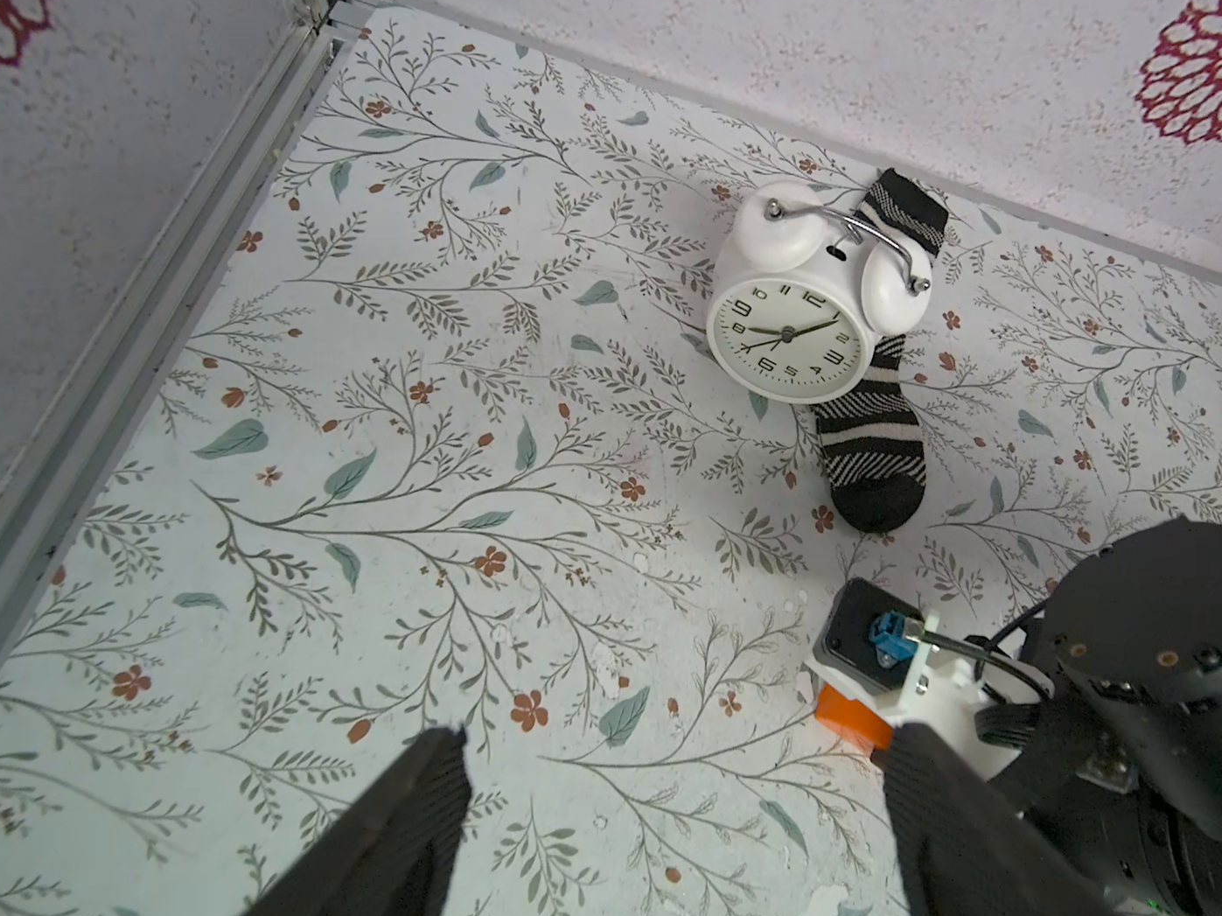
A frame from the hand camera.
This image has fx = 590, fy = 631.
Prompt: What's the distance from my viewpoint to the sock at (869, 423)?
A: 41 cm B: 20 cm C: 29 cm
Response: A

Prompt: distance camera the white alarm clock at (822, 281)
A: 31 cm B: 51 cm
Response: A

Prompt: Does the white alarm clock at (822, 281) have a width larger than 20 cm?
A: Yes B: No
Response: B

